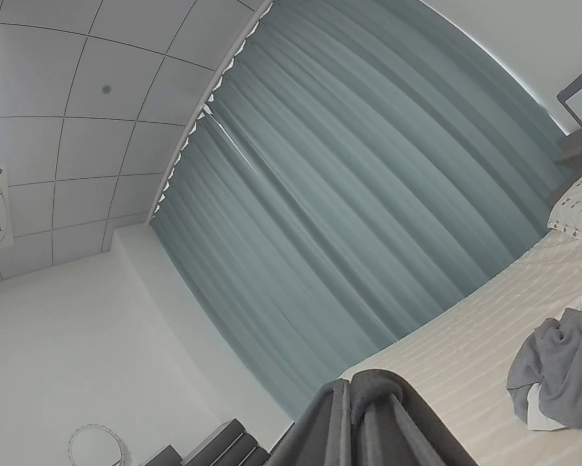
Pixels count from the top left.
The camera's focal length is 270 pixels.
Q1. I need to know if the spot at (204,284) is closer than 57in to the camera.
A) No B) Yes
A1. A

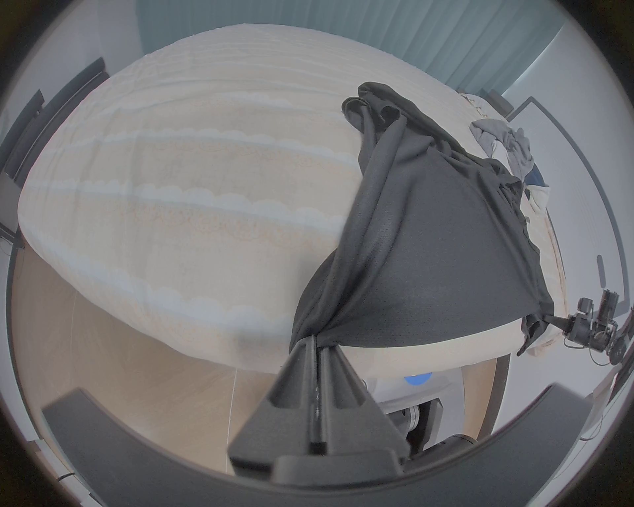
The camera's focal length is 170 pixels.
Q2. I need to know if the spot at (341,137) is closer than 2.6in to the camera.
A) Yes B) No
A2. B

